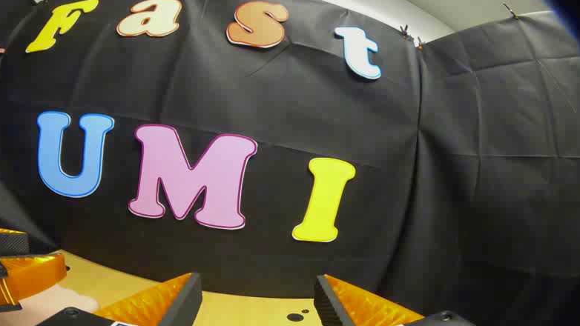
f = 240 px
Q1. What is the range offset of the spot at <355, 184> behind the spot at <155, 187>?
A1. The spot at <355, 184> sits 0.163 meters further back.

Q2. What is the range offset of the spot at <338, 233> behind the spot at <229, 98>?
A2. The spot at <338, 233> sits 0.102 meters further back.

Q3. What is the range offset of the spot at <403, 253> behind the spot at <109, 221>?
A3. The spot at <403, 253> sits 0.219 meters further back.

